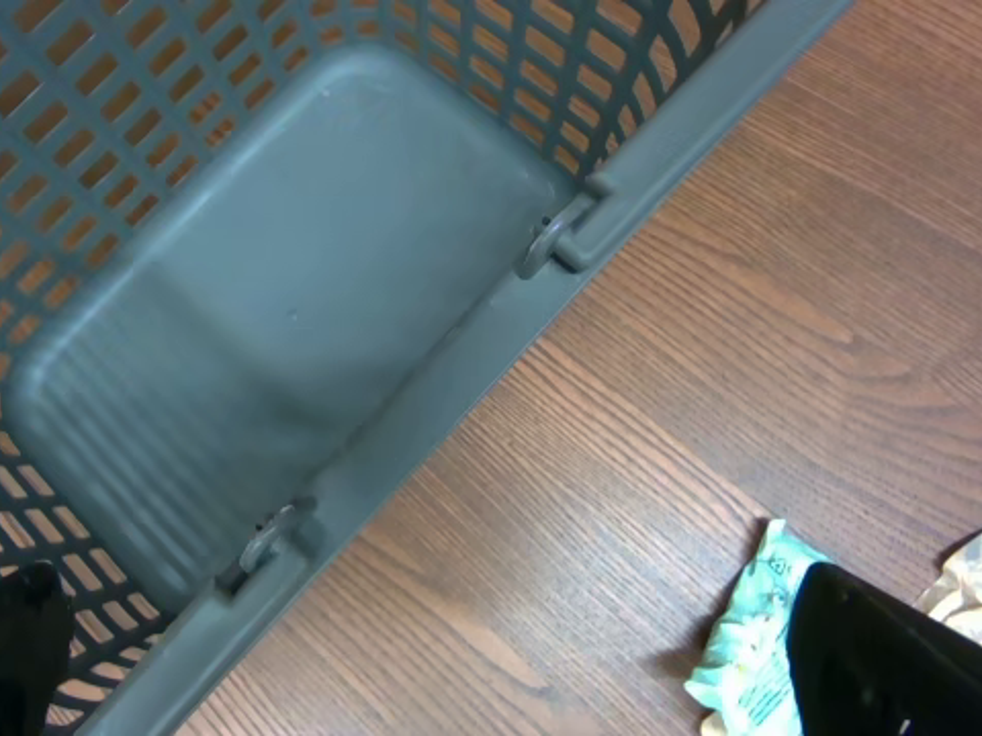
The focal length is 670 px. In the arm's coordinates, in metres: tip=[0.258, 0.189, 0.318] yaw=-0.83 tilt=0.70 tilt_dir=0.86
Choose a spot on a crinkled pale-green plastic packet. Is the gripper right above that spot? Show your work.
Crinkled pale-green plastic packet: at (737, 683)
Spot straight below the gripper: (449, 550)
Gap right in the picture ≈ 0.150 m
Gap up in the picture ≈ -0.065 m
Picture right, in the arm's axes = (cos(yaw), sin(yaw)) = (cos(-0.83), sin(-0.83)) = (0.675, -0.738)
Picture up, in the arm's axes = (-sin(yaw), cos(yaw)) = (0.738, 0.675)
Move = gap right × picture right + gap up × picture up = 0.150 × (0.675, -0.738) + (-0.065) × (0.738, 0.675) = (0.053, -0.155) m
Goal = tip + move = (0.258, 0.189) + (0.053, -0.155) = (0.311, 0.034) m
Length of the move = √(0.053² + (-0.155)²) = 0.164 m
Lined up (within 0.02 m)? 0.164 ≥ 0.02, so no
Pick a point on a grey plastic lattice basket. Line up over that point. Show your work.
Grey plastic lattice basket: at (170, 242)
Spot straight below the gripper: (449, 550)
Gap right in the picture ≈ -0.186 m
Gap up in the picture ≈ 0.200 m
Picture right, in the arm's axes = (cos(yaw), sin(yaw)) = (cos(-0.83), sin(-0.83)) = (0.675, -0.738)
Picture up, in the arm's axes = (-sin(yaw), cos(yaw)) = (0.738, 0.675)
Move = gap right × picture right + gap up × picture up = -0.186 × (0.675, -0.738) + 0.200 × (0.738, 0.675) = (0.022, 0.272) m
Goal = tip + move = (0.258, 0.189) + (0.022, 0.272) = (0.280, 0.461) m
Length of the move = √(0.022² + 0.272²) = 0.273 m
Lined up before the move (within 0.02 m)? 0.273 ≥ 0.02, so no
